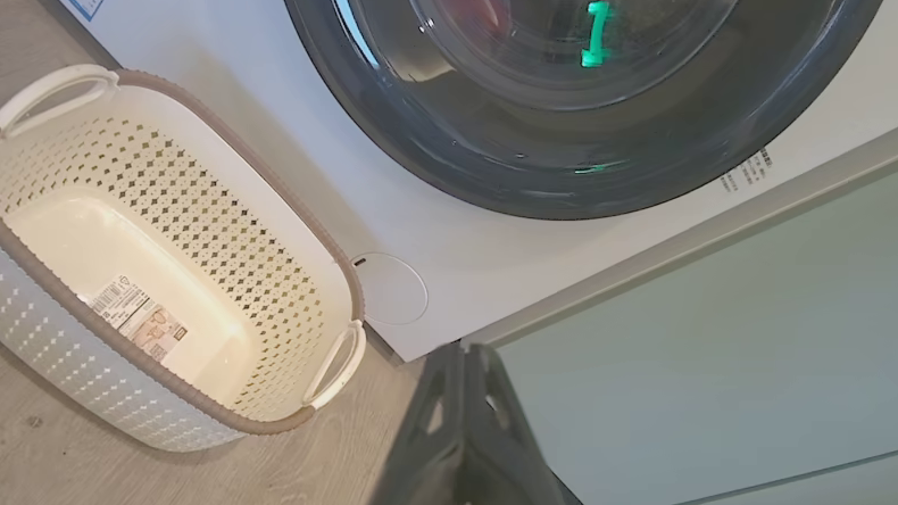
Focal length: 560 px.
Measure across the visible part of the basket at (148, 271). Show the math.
Physical size ≈ 25.7 cm
Edges: (48, 380), (255, 158)
Size in the image = √((255 - 48)² + (380 - 158)²) = 304 px
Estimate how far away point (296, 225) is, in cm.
56.9
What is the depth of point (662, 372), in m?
0.72
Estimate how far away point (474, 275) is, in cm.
67.7
